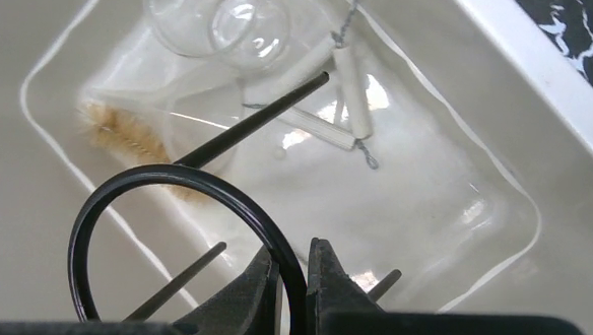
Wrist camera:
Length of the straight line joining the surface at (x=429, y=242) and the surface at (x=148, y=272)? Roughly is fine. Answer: 17 cm.
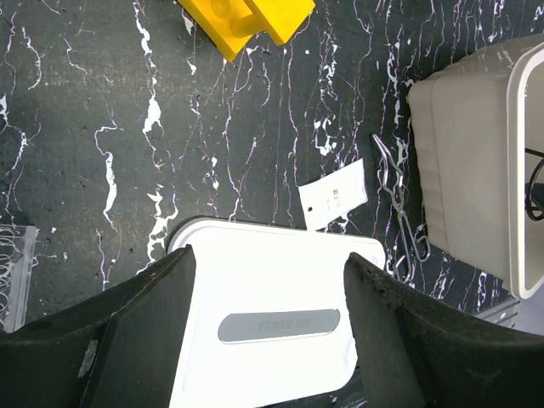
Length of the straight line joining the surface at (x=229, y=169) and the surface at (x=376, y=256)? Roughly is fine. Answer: 24 cm.
